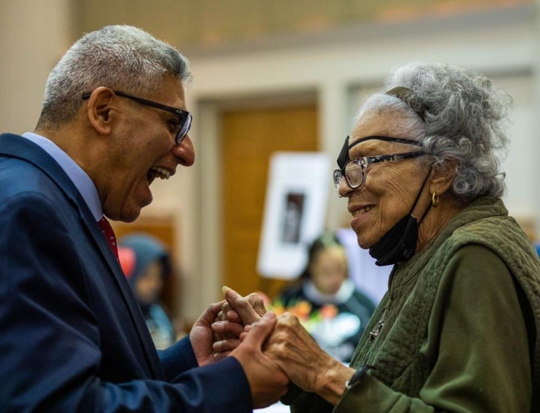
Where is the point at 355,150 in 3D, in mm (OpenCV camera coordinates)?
(218, -145, 1899)

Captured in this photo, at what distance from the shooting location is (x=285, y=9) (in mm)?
7054

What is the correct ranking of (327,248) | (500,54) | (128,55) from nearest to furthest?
(128,55) < (327,248) < (500,54)

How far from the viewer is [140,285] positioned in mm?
6096

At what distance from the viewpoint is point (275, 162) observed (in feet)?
21.3

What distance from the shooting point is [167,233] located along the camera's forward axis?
791cm

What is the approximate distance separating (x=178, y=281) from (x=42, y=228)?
6423 mm

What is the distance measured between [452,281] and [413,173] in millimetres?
355

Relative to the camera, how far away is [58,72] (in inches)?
66.5

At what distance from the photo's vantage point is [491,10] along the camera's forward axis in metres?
6.00

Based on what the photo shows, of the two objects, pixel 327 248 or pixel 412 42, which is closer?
pixel 327 248

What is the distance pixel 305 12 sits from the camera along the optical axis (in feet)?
22.8

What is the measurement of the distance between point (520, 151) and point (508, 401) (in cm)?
501

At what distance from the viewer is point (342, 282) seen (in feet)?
15.4

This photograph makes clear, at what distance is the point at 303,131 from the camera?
7.37 m

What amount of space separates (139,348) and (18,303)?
14.3 inches

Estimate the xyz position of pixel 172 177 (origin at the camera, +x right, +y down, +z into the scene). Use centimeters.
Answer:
(-102, -30, 773)

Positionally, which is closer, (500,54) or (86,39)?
(86,39)

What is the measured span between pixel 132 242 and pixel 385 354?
5382 millimetres

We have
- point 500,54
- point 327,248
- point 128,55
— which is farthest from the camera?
point 500,54

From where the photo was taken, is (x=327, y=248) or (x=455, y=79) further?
(x=327, y=248)

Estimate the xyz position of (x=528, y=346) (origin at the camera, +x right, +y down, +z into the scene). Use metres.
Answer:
(0.53, 0.29, 1.51)

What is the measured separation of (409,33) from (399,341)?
17.0ft
